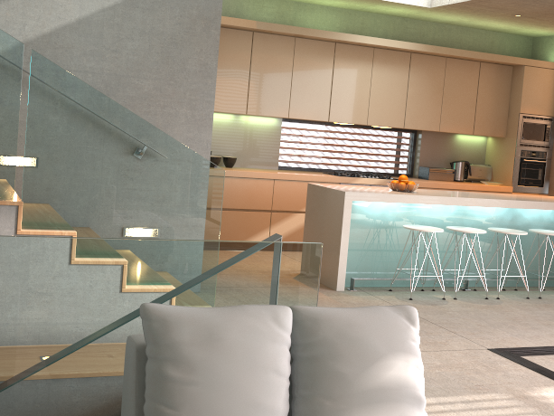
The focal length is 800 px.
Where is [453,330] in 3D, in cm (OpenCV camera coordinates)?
(134, 93, 610)

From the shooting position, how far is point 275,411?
2412 millimetres

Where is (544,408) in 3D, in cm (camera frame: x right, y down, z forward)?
(148, 111, 447)

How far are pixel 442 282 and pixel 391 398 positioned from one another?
547 centimetres

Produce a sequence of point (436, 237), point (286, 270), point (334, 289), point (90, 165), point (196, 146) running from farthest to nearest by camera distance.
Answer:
1. point (436, 237)
2. point (334, 289)
3. point (196, 146)
4. point (90, 165)
5. point (286, 270)

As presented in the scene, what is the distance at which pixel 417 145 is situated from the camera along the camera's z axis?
1054 centimetres

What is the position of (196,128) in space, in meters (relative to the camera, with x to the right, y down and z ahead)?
(-0.66, -0.65, 6.53)

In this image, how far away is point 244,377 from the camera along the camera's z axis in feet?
7.76

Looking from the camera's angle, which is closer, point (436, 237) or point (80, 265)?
point (80, 265)

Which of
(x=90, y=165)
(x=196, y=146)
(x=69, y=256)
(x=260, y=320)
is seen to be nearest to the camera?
(x=260, y=320)

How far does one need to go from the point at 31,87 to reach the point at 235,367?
9.75ft

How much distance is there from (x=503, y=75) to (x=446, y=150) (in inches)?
48.4

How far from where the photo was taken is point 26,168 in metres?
4.79

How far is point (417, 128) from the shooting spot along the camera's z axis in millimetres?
9976

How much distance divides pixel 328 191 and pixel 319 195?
0.19 metres

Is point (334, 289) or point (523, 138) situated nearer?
point (334, 289)

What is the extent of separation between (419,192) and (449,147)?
2.99m

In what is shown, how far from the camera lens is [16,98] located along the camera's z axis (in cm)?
471

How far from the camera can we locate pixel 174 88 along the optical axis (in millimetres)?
6414

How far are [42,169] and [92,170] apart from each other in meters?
0.30

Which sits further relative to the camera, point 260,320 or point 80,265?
point 80,265

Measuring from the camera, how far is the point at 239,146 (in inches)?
375

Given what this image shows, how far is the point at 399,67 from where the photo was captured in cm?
976
